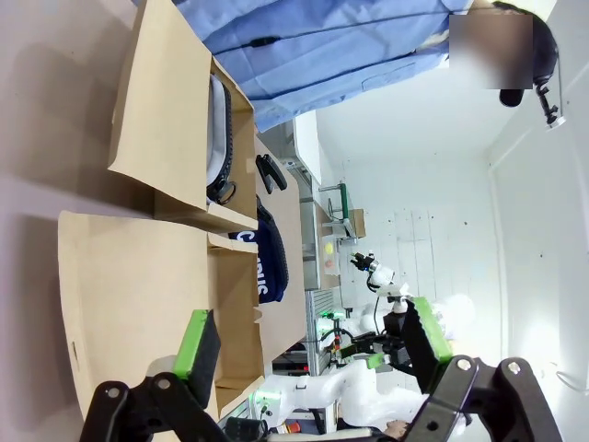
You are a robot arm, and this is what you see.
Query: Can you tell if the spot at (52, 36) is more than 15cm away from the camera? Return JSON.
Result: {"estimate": true}
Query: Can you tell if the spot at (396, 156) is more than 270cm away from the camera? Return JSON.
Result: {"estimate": true}
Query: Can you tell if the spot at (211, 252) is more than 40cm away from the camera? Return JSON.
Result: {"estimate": true}
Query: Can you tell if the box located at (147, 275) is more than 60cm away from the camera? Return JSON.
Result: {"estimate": false}
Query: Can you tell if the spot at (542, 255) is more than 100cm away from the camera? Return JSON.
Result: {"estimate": true}
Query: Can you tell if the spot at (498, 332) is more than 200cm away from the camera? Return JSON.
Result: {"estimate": true}
